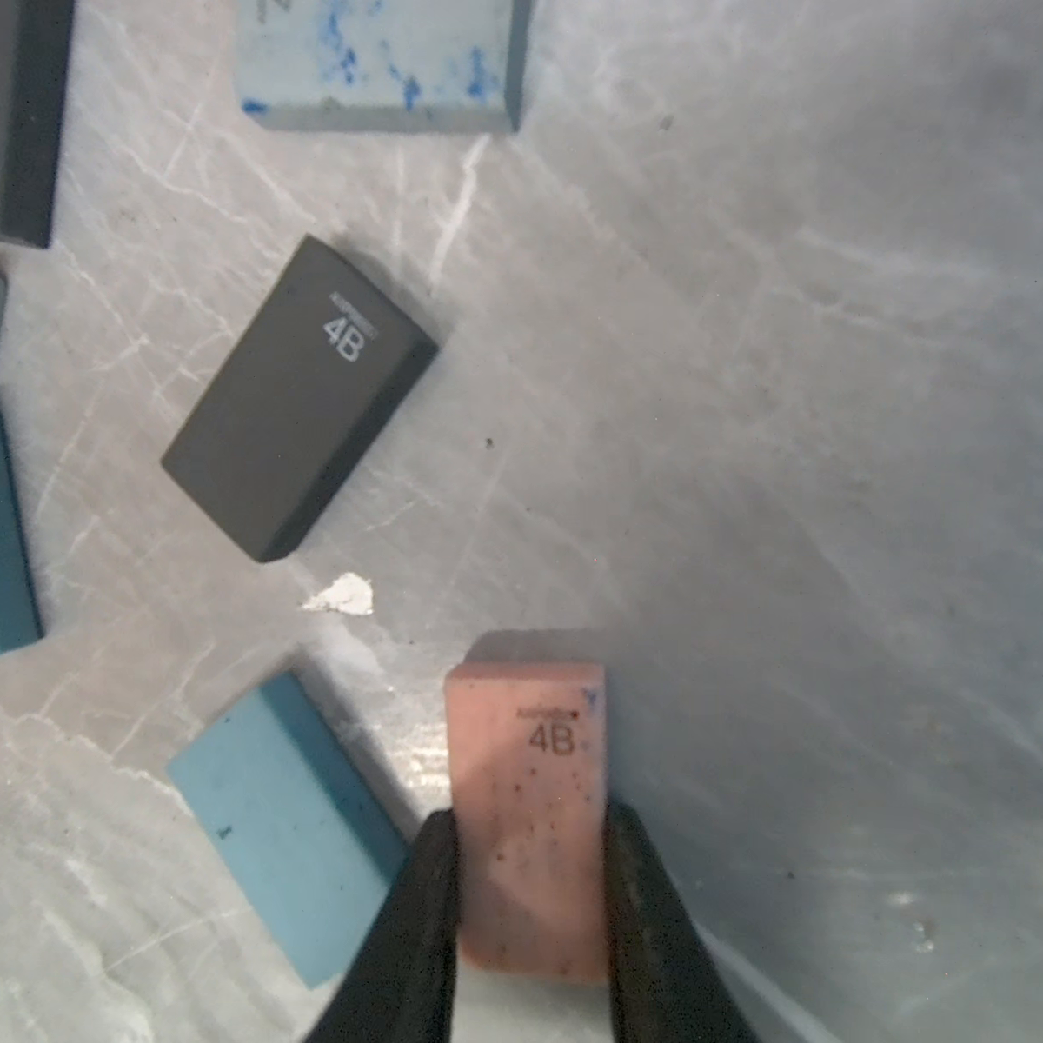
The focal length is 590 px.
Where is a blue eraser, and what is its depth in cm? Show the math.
Position in the image: (287, 822)
Opposite edges: (233, 875), (369, 784)
Apparent size = √((369 - 233)² + (875 - 784)²) = 164 px
Real size ≈ 2.7 cm
Distance from the camera = focal length · real size / apparent size = 590 · 2.7 / 164 = 9.7 cm
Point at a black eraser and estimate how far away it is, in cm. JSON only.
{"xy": [300, 399], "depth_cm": 9.3}
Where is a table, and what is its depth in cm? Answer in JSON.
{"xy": [982, 451], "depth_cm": 8.4}
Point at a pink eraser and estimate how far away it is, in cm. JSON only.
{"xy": [527, 778], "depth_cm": 9.0}
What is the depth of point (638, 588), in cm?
9.4
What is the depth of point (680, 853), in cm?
9.6
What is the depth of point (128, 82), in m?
0.105
